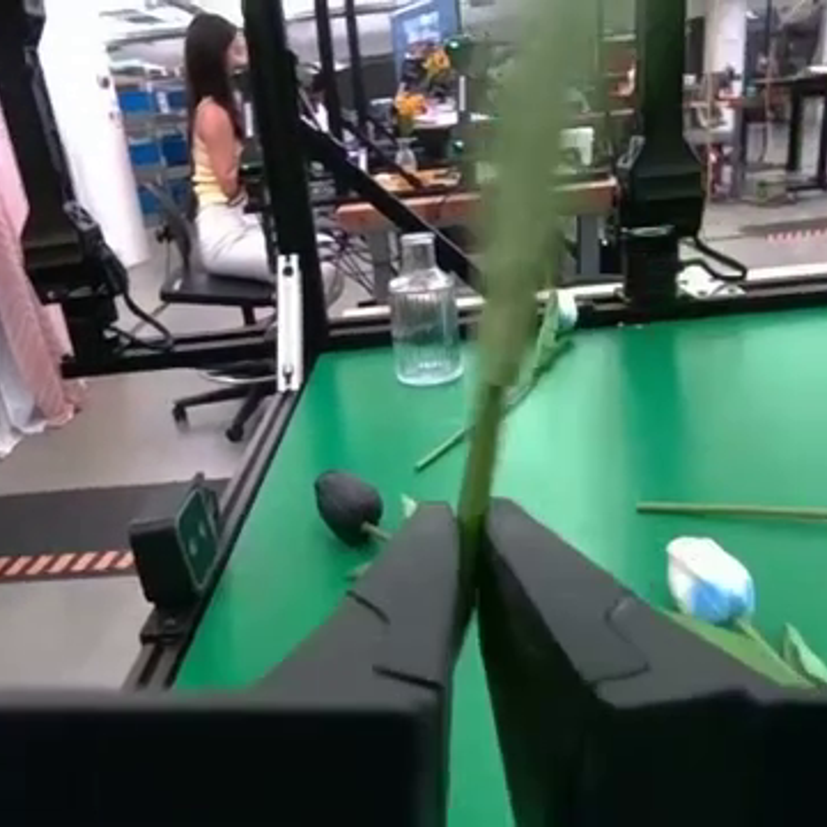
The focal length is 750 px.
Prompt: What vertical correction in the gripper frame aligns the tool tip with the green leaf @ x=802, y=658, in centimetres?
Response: down 14.5 centimetres

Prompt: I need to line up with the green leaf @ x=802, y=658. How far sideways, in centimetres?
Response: right 15.6 centimetres

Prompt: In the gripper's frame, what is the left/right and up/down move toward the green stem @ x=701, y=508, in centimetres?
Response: right 16.4 centimetres, down 14.6 centimetres

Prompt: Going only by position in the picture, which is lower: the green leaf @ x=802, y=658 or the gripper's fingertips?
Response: the green leaf @ x=802, y=658

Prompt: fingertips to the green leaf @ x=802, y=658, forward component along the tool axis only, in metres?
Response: 0.149 metres

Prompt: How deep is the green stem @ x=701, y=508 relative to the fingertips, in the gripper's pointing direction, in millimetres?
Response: 275 millimetres

